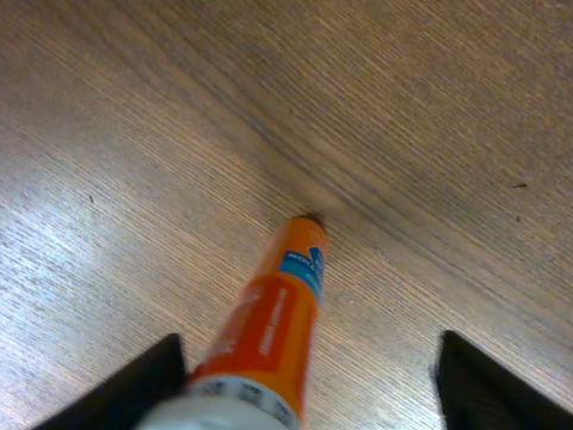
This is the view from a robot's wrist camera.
From where the picture was taken, the spot at x=56, y=77 is about 20.1 cm away.
The depth of the spot at x=201, y=210 is 20.4 cm.
The spot at x=303, y=336 sits 10.0 cm from the camera.
Judging by eye, the spot at x=105, y=293 is 22.4 cm from the camera.
Of the spot at x=301, y=342 and the spot at x=547, y=375, the more distant from the viewpoint is the spot at x=547, y=375.
The spot at x=321, y=81 has a depth from the camera of 18.0 cm.
